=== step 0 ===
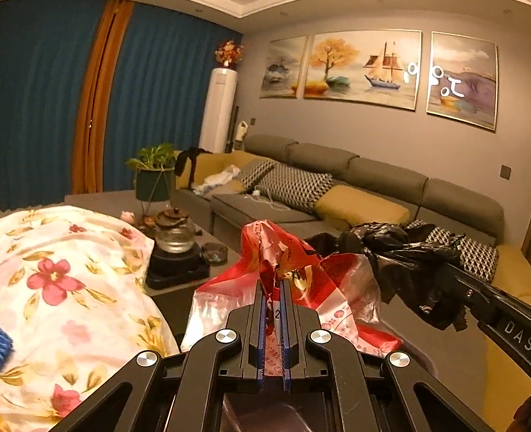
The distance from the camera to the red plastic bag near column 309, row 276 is 0.14 metres.
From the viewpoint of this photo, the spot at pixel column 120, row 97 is 2.28 metres away.
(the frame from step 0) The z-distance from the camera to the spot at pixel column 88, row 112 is 2.10 metres.
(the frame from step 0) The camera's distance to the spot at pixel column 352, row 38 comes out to 1.91 metres.
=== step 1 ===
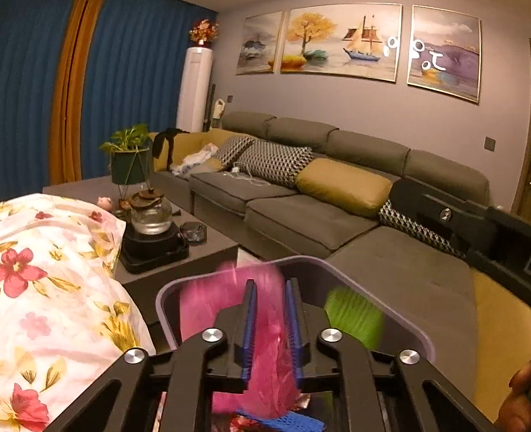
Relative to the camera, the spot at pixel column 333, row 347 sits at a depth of 0.07 metres.
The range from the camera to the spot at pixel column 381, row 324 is 0.25 metres.
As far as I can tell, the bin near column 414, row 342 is 0.21 metres from the camera.
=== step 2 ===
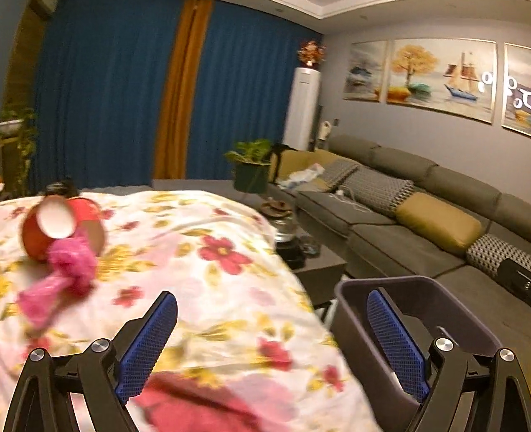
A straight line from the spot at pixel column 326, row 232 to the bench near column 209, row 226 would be 1.45 metres long.
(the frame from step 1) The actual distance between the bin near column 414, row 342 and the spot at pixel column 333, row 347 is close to 0.21 metres.
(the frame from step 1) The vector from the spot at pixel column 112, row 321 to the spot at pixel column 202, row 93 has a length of 3.10 metres.
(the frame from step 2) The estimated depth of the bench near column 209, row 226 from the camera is 0.36 metres.
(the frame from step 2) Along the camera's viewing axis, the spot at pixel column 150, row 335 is 0.08 metres out.
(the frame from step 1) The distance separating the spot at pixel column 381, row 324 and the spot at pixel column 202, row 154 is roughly 2.29 metres.
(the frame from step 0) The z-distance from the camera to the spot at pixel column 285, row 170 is 2.12 metres.
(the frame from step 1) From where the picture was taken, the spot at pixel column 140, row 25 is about 2.07 metres away.
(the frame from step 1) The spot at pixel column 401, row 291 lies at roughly 0.75 metres from the camera.
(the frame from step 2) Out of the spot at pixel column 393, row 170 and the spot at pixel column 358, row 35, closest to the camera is the spot at pixel column 393, row 170.
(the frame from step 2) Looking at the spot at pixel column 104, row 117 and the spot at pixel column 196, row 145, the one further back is the spot at pixel column 196, row 145.
